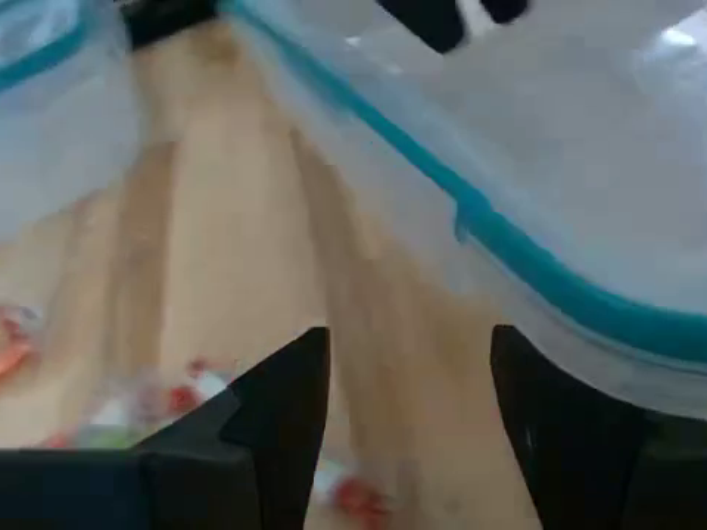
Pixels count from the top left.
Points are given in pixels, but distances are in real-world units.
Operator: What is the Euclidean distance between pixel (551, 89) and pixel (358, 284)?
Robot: Looks like 5.4 in.
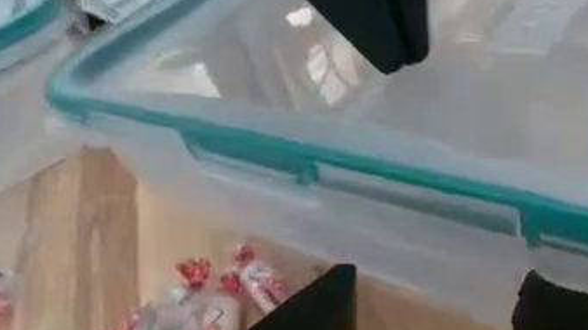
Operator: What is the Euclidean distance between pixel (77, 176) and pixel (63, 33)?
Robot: Looks like 3.1 in.
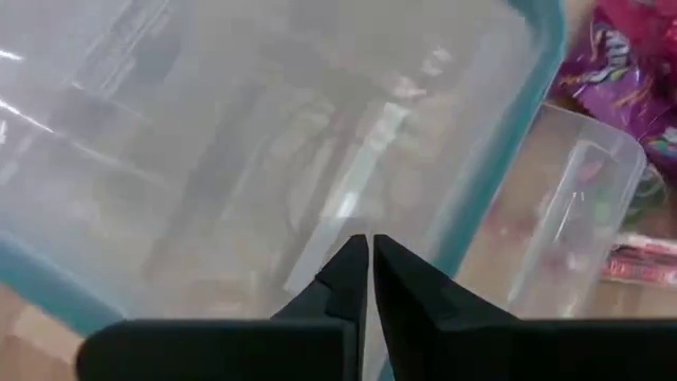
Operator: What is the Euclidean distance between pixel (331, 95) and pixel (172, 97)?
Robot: Looks like 3.7 in.
